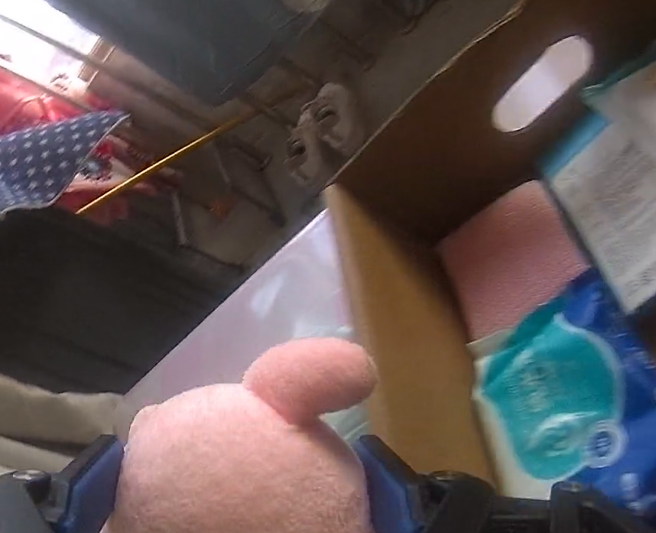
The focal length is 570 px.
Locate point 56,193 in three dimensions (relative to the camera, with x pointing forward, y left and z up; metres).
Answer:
(0.881, 0.453, 0.132)

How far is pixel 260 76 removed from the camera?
5.002 ft

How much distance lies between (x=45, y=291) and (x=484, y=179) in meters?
0.758

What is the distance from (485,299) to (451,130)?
0.345 ft

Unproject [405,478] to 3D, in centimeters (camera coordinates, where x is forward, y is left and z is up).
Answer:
(10.1, -1.5, -3.9)

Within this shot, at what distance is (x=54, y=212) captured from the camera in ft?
3.138

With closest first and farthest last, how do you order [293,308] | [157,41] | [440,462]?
[440,462]
[293,308]
[157,41]

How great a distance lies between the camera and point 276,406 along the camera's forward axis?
0.387ft

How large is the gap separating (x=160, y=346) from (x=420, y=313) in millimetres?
737

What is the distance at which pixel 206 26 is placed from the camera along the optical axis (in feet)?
4.298

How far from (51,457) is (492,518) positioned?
28.59 inches

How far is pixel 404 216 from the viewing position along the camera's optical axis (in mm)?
382

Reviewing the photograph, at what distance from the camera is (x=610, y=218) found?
298 millimetres

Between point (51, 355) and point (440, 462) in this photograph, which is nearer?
point (440, 462)

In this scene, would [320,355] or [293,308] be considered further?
[293,308]

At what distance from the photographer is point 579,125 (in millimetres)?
336

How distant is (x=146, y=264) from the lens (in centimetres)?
105.8
